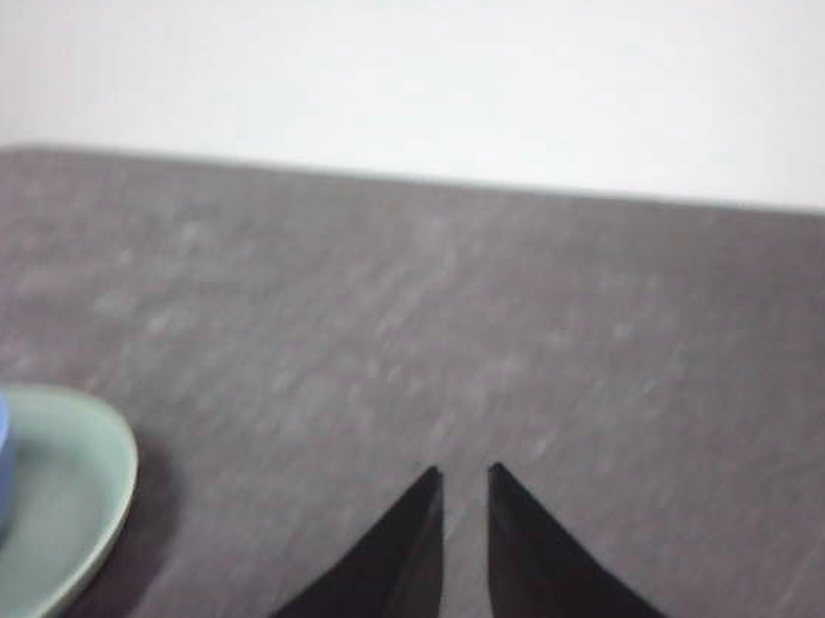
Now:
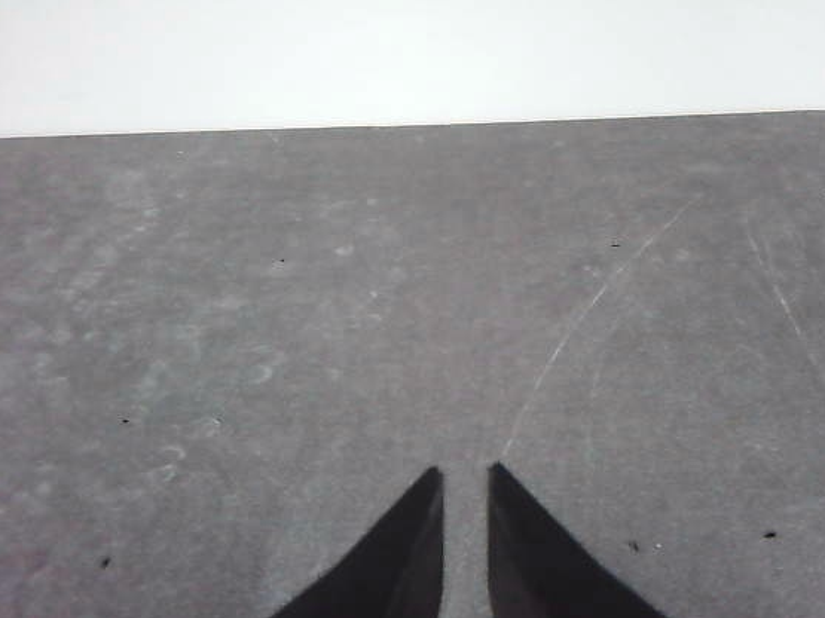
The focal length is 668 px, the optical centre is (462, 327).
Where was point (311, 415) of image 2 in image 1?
[579, 503]
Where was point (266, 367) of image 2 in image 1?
[541, 441]
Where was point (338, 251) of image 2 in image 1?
[616, 331]
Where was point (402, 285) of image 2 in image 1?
[679, 381]
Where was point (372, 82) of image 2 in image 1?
[670, 156]
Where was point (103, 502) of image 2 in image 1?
hidden
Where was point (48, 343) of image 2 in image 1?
[360, 375]
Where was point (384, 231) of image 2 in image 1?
[664, 316]
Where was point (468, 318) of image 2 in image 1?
[751, 434]
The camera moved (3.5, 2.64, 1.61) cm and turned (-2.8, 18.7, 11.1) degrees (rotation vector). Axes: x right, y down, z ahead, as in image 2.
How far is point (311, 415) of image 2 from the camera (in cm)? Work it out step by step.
Same point in image 1: (579, 503)
Lens distortion: small
Corrected for the turn = (579, 503) rotated by (2.8, -18.7, -11.1) degrees = (388, 463)
Disparity in x = 388 - 311 = 77 px
Pixels from centre = 388 - 462 = -74 px
Depth = (focal length * move right - pixels from centre * move ahead) / disparity = (668 * 3.5 - (-74) * 1.61) / 77 = (2338 - (-119.14)) / 77 = 2457.14 / 77 = 31.9 cm
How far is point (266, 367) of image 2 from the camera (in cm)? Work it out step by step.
Same point in image 1: (541, 441)
Lens distortion: small
Corrected for the turn = (541, 441) rotated by (2.8, -18.7, -11.1) degrees = (340, 412)
Disparity in x = 340 - 266 = 74 px
Pixels from centre = 340 - 462 = -122 px
Depth = (focal length * move right - pixels from centre * move ahead) / disparity = (668 * 3.5 - (-122) * 1.61) / 74 = (2338 - (-196.42)) / 74 = 2534.42 / 74 = 34.2 cm
